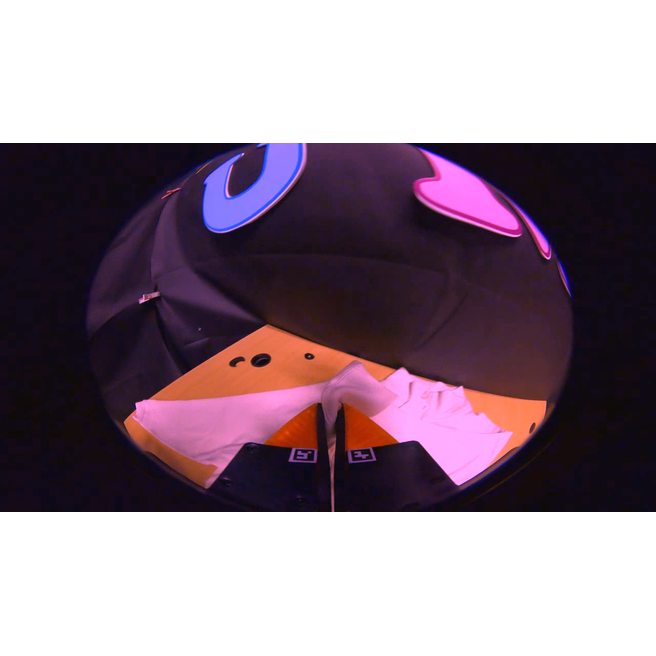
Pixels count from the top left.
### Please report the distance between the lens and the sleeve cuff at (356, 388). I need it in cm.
about 16.0 cm

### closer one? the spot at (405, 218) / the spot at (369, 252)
the spot at (405, 218)

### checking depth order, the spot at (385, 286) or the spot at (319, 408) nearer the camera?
the spot at (319, 408)

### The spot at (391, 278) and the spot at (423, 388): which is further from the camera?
the spot at (423, 388)

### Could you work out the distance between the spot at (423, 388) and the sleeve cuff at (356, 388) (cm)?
about 21.7 cm

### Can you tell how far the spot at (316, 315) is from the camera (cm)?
about 30.0 cm

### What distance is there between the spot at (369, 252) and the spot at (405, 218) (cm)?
about 6.3 cm

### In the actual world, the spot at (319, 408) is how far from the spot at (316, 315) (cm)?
about 20.7 cm

